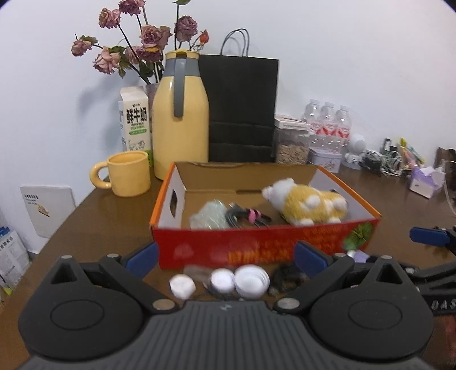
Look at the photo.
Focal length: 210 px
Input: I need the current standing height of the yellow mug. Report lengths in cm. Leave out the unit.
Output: 7.7
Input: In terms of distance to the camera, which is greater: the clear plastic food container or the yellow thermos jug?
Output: clear plastic food container
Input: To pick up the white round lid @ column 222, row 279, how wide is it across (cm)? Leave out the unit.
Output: 2.8
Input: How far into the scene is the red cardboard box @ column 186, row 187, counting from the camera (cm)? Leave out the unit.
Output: 44.9
